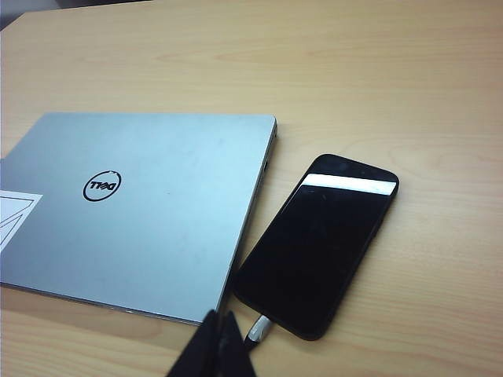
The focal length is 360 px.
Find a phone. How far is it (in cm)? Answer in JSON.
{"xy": [294, 278], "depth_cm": 27.4}
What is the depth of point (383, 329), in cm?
24.9
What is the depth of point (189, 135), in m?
0.40
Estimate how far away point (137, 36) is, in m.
0.63
